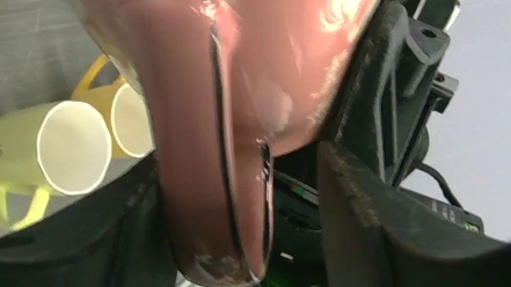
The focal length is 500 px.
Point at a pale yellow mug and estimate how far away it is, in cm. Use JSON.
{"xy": [39, 160], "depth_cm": 40.3}
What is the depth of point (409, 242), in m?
0.072
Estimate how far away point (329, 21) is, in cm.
10.1
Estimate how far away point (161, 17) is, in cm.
8.0
